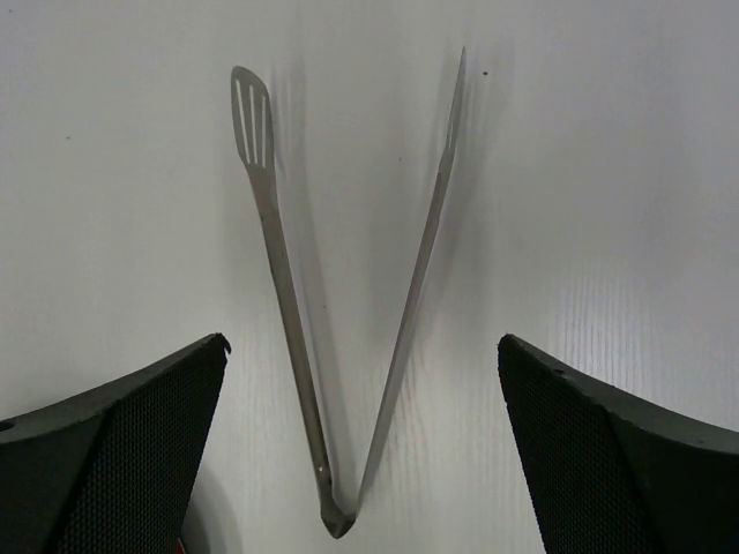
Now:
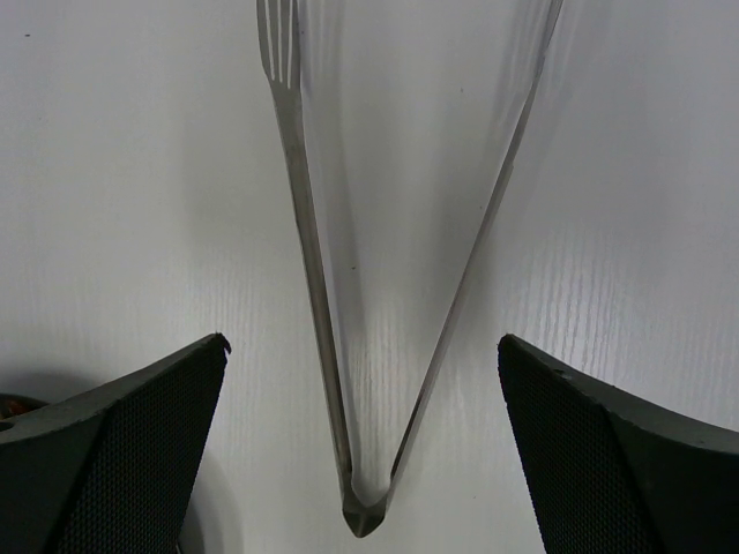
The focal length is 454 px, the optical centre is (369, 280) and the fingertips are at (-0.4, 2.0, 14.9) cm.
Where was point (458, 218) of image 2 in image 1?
[403, 260]
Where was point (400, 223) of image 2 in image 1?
[357, 266]
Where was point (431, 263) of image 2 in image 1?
[385, 298]
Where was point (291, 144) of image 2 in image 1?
[266, 211]
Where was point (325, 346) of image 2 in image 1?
[301, 373]
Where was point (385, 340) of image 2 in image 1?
[353, 365]
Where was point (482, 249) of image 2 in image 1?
[421, 287]
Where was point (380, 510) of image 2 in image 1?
[354, 514]
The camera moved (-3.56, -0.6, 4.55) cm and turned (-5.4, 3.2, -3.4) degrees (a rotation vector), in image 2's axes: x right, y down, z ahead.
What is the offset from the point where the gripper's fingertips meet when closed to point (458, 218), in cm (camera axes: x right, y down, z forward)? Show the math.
Same point in image 1: (403, 260)
Lens distortion: small
With the camera's turn undone = (403, 260) rotated by (5.4, -3.2, 3.4) degrees = (380, 218)
Parallax in x = 380 - 458 = -78 px
Pixels from centre = 380 - 369 = 11 px
Depth = (focal length · move right - pixels from centre · move ahead) / parallax = (454 · (-3.56) - 11 · 4.55) / (-78) = (-1616.24 - 50.05) / (-78) = -1666.29 / (-78) = 21.4 cm
Right of the camera = (x - centre x) · depth / focal length = (458 - 369) · 21.4 / 454 = 4.2 cm
Down from the camera = (y - centre y) · depth / focal length = (218 - 280) · 21.4 / 454 = -2.9 cm
From the fingertips = (right, down, depth) - fingertips = (4.2, -2.9, 21.4) - (-0.4, 2.0, 14.9) = (4.6, -4.9, 6.5) cm
Is that point where the fingertips would close? no
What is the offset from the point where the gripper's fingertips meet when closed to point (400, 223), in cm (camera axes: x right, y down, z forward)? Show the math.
Same point in image 1: (357, 266)
Lens distortion: small
With the camera's turn undone = (357, 266) rotated by (5.4, -3.2, 3.4) degrees = (334, 221)
Parallax in x = 334 - 400 = -66 px
Pixels from centre = 334 - 369 = -35 px
Depth = (focal length · move right - pixels from centre · move ahead) / parallax = (454 · (-3.56) - (-35) · 4.55) / (-66) = (-1616.24 - (-159.25)) / (-66) = -1456.99 / (-66) = 22.1 cm
Right of the camera = (x - centre x) · depth / focal length = (400 - 369) · 22.1 / 454 = 1.5 cm
Down from the camera = (y - centre y) · depth / focal length = (223 - 280) · 22.1 / 454 = -2.8 cm
From the fingertips = (right, down, depth) - fingertips = (1.5, -2.8, 22.1) - (-0.4, 2.0, 14.9) = (1.9, -4.8, 7.2) cm
Is that point where the fingertips would close? no
